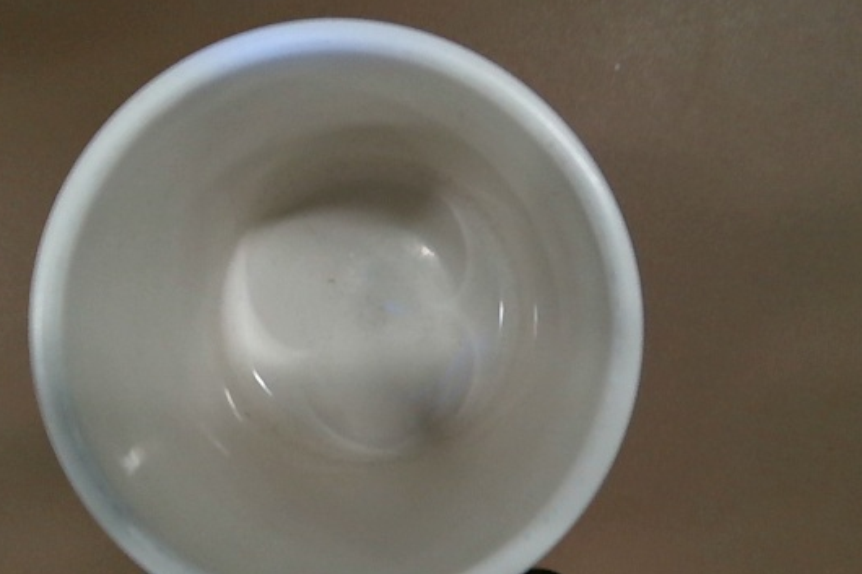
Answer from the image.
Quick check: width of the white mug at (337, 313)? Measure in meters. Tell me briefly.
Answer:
The white mug at (337, 313) measures 0.099 m across.
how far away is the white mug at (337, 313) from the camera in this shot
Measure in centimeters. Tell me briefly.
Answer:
The range from the camera to the white mug at (337, 313) is 17.9 cm.
